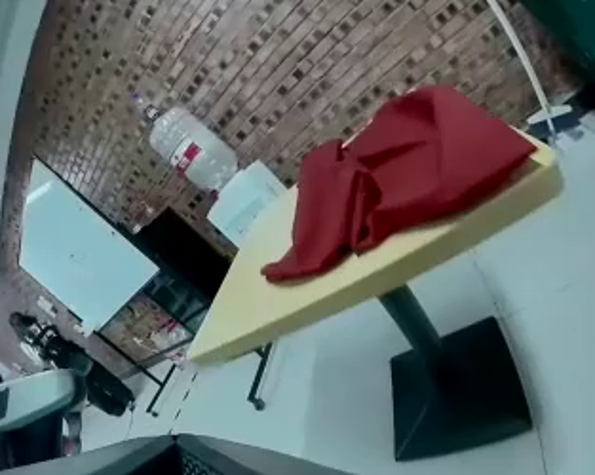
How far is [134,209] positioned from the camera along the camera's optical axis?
72.76 inches

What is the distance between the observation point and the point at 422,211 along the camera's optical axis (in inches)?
12.78

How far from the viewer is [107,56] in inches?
52.55

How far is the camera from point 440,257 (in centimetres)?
31.7

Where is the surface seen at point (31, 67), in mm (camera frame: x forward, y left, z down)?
(1312, 1614, -1304)

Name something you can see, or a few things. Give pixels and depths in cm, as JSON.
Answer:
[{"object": "table", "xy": [375, 280], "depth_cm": 34.3}, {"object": "cloth", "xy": [396, 173], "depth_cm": 45.2}]

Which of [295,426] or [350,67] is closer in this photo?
[295,426]

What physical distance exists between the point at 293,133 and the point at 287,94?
0.202 meters

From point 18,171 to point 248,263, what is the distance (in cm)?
252.0

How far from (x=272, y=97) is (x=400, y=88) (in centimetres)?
60.5

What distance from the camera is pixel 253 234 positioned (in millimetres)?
859

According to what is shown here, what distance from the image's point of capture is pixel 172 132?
1261 mm

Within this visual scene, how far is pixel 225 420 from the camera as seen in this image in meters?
1.391

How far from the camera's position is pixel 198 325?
176.7cm

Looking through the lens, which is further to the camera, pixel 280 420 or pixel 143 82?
pixel 143 82

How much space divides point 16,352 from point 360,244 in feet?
19.524

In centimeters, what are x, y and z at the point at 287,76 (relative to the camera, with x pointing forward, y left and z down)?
(141.7, 0.4, -78.5)

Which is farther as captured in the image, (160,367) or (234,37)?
(160,367)
